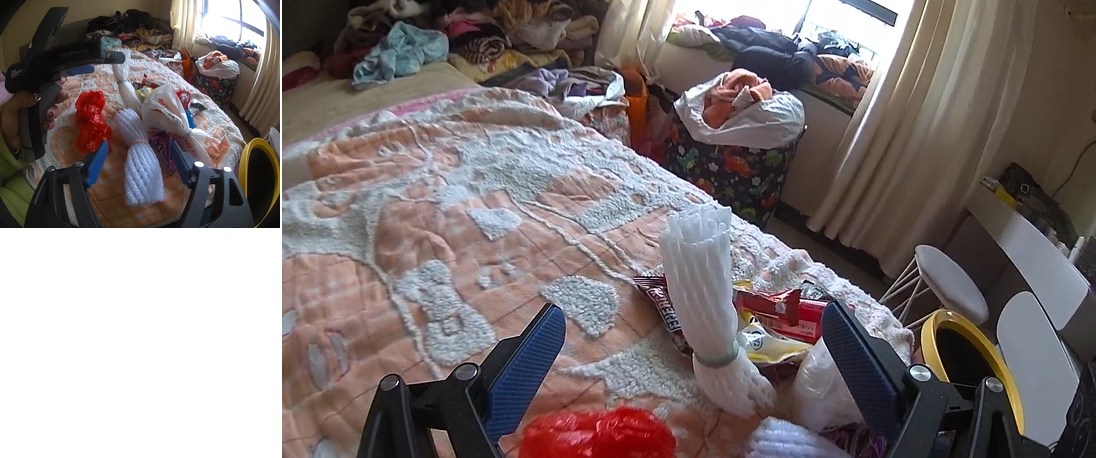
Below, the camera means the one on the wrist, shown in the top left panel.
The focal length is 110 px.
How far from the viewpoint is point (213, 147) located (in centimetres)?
12.3

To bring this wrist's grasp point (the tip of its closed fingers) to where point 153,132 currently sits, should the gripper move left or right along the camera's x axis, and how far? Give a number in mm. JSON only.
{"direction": "right", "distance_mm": 20}

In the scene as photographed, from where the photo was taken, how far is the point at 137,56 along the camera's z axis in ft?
1.92

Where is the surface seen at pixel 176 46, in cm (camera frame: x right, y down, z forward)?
(59.7, -110.2, 138.9)

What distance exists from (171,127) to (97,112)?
0.400 ft

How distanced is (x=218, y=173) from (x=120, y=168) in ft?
0.41

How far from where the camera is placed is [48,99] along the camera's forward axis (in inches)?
3.68

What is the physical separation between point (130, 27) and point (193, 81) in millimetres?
1193

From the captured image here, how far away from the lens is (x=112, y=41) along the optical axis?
3.664ft

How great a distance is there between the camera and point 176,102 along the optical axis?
14.8cm

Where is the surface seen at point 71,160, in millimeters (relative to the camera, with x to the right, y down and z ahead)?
(-111, 75, 139)

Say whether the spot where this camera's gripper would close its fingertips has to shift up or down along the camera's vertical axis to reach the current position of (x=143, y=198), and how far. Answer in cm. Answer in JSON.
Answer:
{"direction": "down", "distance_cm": 3.3}

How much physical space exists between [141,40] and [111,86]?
1.51m

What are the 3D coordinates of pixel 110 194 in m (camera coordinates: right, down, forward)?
(-0.039, 0.106, 0.111)

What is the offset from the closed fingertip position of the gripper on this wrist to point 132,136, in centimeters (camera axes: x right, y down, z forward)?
(-1.0, -0.9, 0.6)

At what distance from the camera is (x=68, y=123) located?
0.20m

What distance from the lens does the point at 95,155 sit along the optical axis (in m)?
0.09

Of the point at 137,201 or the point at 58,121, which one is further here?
the point at 58,121

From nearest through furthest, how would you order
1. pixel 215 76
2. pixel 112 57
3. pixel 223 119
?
pixel 112 57 → pixel 223 119 → pixel 215 76

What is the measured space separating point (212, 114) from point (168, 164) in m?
0.20

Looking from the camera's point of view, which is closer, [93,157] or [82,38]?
[93,157]

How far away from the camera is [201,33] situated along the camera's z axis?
1.24 metres

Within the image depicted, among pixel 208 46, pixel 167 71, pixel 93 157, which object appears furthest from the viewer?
pixel 208 46

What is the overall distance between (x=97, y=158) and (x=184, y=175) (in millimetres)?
75

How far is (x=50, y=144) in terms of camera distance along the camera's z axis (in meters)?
0.15

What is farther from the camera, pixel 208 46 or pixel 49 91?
pixel 208 46

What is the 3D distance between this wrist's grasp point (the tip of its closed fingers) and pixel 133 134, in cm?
1.6
